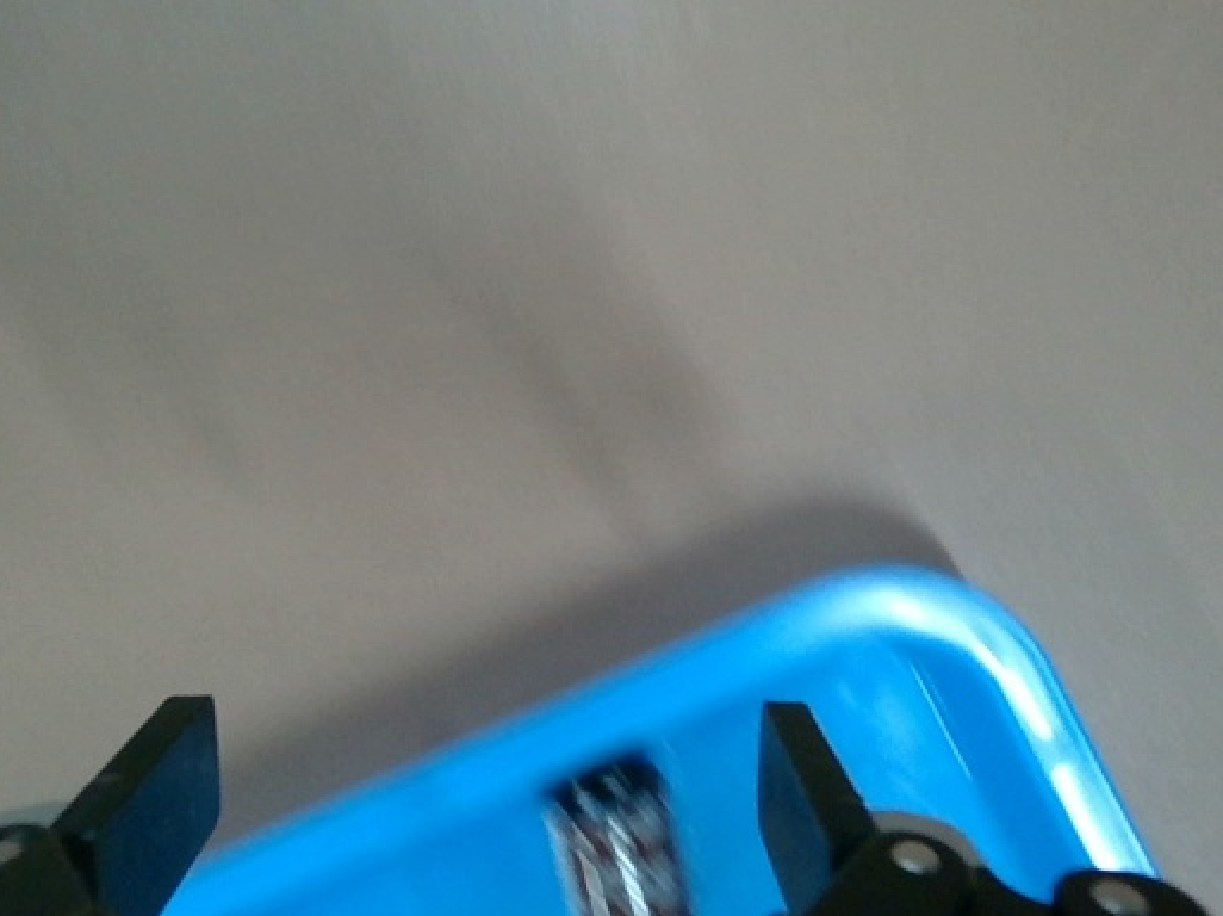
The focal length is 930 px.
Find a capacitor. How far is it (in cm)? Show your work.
Position in the image: (618, 874)
Endpoints: (563, 881), (681, 853)
Apparent size = √((681 − 563)² + (881 − 853)²) = 121 px
Physical size ≈ 2.8 cm
Distance = focal length × physical size / apparent size = 930 × 2.8 / 121 = 21.5 cm
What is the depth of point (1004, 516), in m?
0.219
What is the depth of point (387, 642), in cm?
24.2
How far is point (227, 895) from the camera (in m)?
0.216
